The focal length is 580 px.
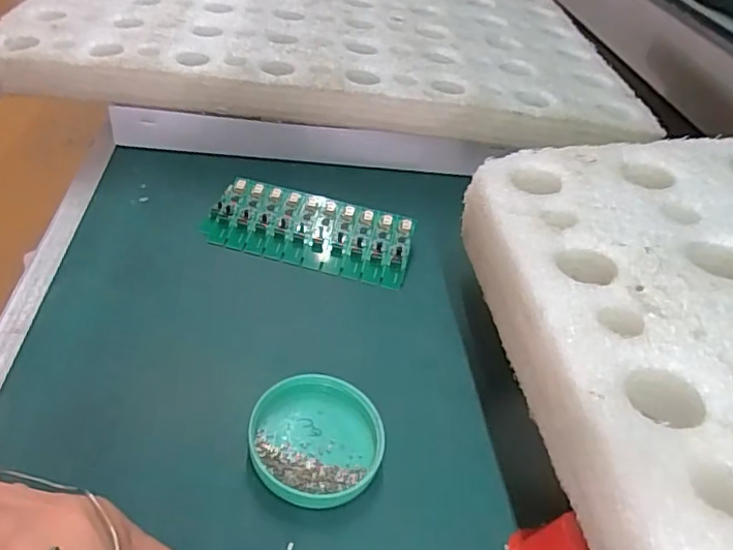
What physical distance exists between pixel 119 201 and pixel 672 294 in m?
0.359

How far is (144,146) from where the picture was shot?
466 millimetres

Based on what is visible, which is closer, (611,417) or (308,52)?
(611,417)

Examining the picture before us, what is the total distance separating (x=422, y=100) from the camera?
44.4 centimetres

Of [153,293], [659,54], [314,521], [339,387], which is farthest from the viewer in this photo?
[659,54]

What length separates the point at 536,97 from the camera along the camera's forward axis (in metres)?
0.475

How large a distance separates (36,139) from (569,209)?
1814 mm

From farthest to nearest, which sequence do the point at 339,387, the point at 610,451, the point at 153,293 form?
the point at 153,293 > the point at 339,387 > the point at 610,451

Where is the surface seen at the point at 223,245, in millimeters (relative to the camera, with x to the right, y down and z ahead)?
(-102, -21, 400)

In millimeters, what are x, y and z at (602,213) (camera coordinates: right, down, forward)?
(115, -31, 297)

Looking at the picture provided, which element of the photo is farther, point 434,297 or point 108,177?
point 108,177

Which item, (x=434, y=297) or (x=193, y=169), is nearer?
(x=434, y=297)

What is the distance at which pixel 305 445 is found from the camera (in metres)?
0.295

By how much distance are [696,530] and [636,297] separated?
0.098 m

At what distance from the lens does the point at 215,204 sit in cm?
41.7

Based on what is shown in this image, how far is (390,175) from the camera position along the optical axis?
0.500m

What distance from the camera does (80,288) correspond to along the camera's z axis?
350 millimetres

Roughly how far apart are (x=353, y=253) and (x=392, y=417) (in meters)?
0.127

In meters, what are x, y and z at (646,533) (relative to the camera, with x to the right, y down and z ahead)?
(0.082, 0.076, 0.189)

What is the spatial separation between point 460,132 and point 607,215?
0.186 metres

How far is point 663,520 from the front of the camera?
189mm

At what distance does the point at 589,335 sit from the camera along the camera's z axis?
0.241m

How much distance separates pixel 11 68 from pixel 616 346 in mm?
453
